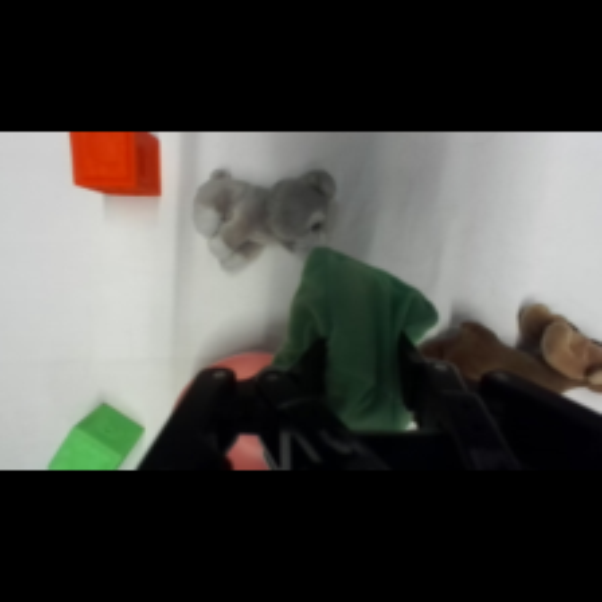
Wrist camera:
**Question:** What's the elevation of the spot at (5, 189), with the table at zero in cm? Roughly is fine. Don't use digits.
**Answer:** Zero centimetres

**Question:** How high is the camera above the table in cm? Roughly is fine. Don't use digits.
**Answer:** Thirty-four centimetres

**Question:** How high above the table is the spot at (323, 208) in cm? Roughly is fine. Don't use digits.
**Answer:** Six centimetres

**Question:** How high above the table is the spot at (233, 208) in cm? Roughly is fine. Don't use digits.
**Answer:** Five centimetres

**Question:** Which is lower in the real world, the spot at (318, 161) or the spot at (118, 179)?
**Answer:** The spot at (318, 161)

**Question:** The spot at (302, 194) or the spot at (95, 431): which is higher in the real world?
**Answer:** The spot at (302, 194)

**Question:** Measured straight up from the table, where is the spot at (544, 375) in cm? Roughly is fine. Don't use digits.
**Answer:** Five centimetres

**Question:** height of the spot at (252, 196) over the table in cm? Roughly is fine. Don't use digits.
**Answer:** Five centimetres

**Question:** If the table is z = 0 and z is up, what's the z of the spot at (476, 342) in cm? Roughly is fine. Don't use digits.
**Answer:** Five centimetres

